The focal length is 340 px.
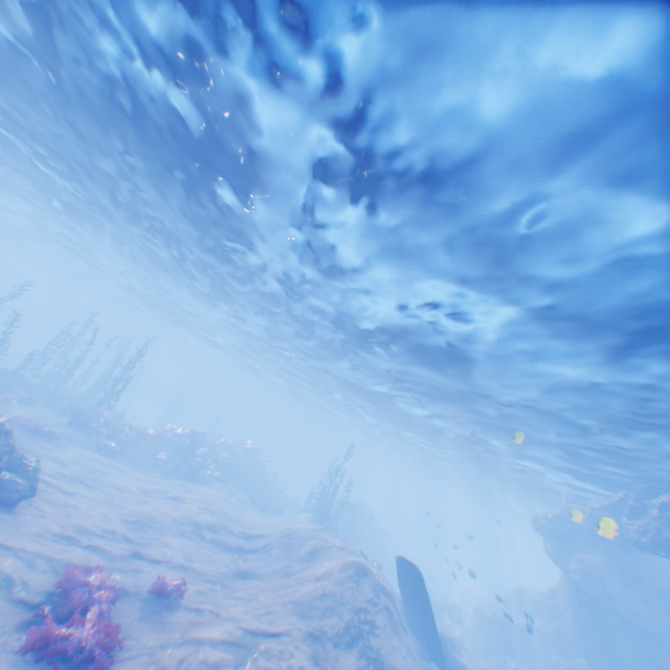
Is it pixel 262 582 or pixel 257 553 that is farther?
pixel 257 553

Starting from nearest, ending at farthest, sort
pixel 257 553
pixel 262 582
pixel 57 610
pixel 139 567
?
pixel 57 610
pixel 139 567
pixel 262 582
pixel 257 553

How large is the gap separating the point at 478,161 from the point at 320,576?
1414 cm

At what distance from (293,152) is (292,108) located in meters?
1.30

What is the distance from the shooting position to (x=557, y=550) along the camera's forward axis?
24047mm

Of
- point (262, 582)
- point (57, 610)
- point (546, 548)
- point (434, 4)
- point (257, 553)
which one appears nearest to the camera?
point (434, 4)

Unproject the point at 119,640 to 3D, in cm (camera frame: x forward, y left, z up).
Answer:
(720, 462, -655)

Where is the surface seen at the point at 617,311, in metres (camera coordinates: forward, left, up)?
(9.14, -7.70, 0.64)

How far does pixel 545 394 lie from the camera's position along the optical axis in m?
14.7

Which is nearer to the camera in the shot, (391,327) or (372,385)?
(391,327)

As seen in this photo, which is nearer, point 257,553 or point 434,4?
point 434,4

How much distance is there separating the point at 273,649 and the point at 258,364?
112 feet

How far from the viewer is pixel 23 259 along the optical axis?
6031 centimetres

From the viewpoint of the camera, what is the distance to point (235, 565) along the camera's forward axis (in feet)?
45.8

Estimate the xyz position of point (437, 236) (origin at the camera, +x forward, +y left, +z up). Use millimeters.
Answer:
(9852, -3002, 2909)

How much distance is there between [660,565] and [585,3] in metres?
27.7

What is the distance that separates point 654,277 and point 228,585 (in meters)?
15.7

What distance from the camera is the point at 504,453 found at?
989 inches

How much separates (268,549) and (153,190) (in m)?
17.7

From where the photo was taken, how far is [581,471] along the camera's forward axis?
20.8 metres

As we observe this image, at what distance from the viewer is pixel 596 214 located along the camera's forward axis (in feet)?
23.7

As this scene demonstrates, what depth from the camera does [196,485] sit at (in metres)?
22.5

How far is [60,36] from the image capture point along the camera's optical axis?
1006cm
